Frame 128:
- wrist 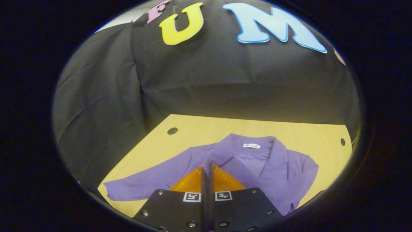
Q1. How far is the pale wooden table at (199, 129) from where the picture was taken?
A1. Roughly 38.3 cm.

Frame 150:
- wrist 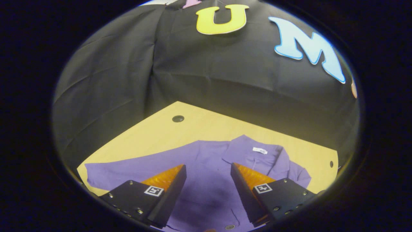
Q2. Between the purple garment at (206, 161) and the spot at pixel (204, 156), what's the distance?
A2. Roughly 1.8 cm.

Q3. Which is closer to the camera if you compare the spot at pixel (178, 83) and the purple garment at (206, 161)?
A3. The purple garment at (206, 161).

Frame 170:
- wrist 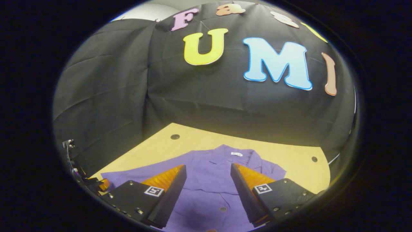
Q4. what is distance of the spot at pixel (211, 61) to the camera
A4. Roughly 49.5 cm.

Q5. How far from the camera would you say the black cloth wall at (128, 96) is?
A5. Roughly 72.6 cm.

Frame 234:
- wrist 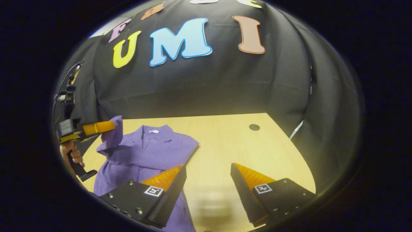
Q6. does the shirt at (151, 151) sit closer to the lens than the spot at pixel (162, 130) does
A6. Yep.

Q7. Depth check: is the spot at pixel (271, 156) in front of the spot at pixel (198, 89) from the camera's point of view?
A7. Yep.

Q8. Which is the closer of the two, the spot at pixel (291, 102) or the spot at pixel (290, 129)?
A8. The spot at pixel (291, 102).

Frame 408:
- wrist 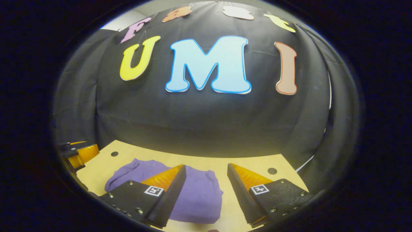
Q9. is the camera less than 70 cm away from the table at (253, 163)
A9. Yep.

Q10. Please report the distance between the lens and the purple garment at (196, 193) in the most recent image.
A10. Roughly 26.1 cm.

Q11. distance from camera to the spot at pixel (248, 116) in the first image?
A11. Roughly 42.2 cm.

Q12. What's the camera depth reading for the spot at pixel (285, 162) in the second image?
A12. Roughly 22.6 cm.

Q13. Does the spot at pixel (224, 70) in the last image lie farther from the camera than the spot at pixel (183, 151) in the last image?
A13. Nope.

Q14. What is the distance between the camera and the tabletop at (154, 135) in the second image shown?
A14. Roughly 34.2 cm.

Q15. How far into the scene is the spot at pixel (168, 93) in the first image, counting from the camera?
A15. Roughly 57.9 cm.

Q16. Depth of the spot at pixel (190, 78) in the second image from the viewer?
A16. Roughly 53.4 cm.

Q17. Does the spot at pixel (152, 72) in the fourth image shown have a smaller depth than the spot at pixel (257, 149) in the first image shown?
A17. Nope.

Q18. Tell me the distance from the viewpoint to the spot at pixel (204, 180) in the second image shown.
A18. Roughly 20.6 cm.

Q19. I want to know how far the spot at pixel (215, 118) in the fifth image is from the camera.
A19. Roughly 42.4 cm.

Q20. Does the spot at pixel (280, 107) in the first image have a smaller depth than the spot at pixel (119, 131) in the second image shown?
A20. Yep.

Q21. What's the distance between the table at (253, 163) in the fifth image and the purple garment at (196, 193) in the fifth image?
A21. Roughly 30.5 cm.

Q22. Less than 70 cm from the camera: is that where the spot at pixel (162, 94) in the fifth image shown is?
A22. Yep.

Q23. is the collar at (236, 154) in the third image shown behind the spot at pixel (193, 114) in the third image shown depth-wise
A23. Nope.

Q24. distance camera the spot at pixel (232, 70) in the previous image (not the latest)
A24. Roughly 44.7 cm.

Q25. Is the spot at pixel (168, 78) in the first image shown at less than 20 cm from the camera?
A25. Nope.

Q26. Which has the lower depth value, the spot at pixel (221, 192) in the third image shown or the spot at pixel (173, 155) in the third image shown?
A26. The spot at pixel (221, 192) in the third image shown.

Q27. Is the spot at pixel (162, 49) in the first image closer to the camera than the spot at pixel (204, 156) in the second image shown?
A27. Nope.

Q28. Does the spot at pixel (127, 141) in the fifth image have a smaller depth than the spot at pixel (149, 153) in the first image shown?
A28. Nope.

